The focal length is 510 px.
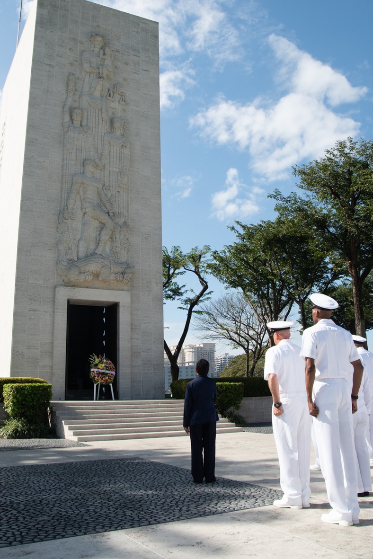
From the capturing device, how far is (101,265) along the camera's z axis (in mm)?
17854

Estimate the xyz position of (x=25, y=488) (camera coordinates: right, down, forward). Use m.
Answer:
(-1.99, 2.56, 6.36)

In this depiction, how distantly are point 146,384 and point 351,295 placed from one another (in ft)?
64.0

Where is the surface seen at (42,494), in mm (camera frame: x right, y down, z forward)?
(-1651, 2459, 5920)

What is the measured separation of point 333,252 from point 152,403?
11263mm

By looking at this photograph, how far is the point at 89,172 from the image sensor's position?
18465mm

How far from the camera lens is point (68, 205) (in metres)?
17.9

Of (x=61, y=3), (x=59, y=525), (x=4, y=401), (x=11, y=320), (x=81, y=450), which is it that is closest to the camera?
(x=59, y=525)

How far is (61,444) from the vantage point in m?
11.4

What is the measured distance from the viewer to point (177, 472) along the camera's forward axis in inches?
291

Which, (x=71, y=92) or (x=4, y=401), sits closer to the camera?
(x=4, y=401)

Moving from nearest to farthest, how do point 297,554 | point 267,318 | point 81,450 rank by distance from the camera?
point 297,554 < point 81,450 < point 267,318

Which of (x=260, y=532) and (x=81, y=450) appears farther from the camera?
(x=81, y=450)

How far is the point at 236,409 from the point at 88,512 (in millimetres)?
11584

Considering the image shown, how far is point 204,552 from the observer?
384cm

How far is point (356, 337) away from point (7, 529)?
5.54 m

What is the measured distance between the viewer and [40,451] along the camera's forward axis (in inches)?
405

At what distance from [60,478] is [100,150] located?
1426 centimetres

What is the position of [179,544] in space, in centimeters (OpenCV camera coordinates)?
(-6, 205, 403)

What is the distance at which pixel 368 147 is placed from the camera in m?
21.2

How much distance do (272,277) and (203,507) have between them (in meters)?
20.3

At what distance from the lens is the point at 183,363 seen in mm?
43405

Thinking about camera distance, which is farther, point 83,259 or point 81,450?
point 83,259
